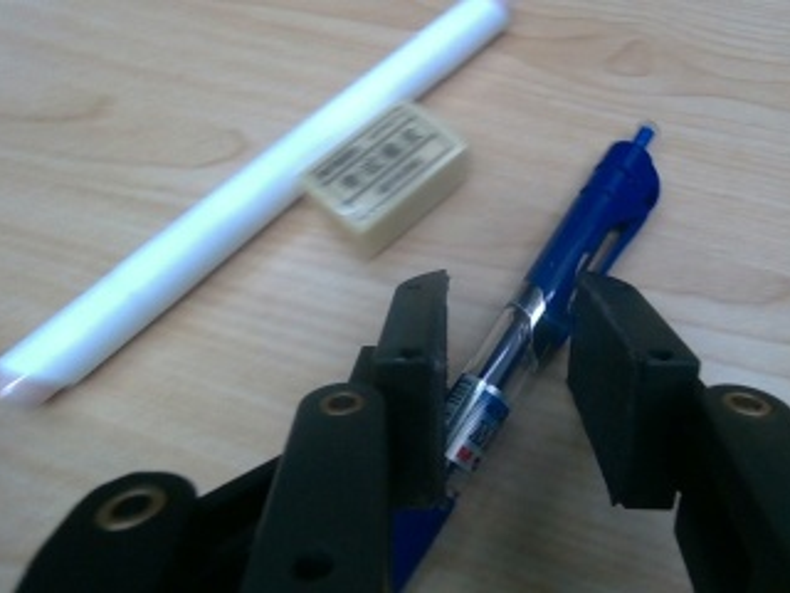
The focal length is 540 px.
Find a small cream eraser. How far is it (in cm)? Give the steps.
Pixel: (386, 174)
Edges: (335, 219), (443, 128)
Size in the image = √((443 - 335)² + (219 - 128)²) = 141 px
Actual size ≈ 3.2 cm
Distance = focal length · actual size / size in the image = 540 · 3.2 / 141 = 12.3 cm
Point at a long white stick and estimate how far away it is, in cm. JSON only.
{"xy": [243, 189], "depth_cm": 11.8}
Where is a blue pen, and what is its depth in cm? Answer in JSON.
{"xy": [554, 307], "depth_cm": 9.5}
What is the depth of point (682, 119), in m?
0.138
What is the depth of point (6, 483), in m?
0.103
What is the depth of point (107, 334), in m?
0.107
